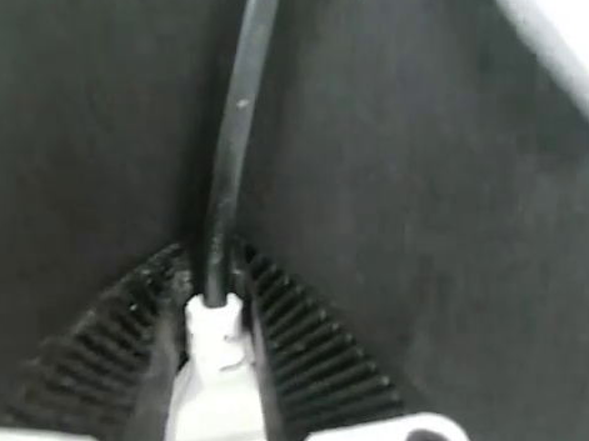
1. How far is it from the point at column 502, row 198 over to the point at column 205, row 86?
[a] 6 cm
[b] 16 cm
[c] 10 cm
[d] 4 cm
a
2. Camera-to-white two-prong plug at column 216, row 394 range?
[a] 21 cm
[b] 12 cm
b
3. Camera distance of the point at column 359, row 275?
[a] 6 cm
[b] 45 cm
[c] 23 cm
[d] 12 cm
d
4. From where the camera is, is the point at column 502, row 198 the more distant one compared to the point at column 129, row 44?
[a] Yes
[b] No
a
5. Please give distance of the point at column 195, row 380 from the point at column 129, row 44.
[a] 10 cm
[b] 15 cm
[c] 22 cm
[d] 7 cm
d
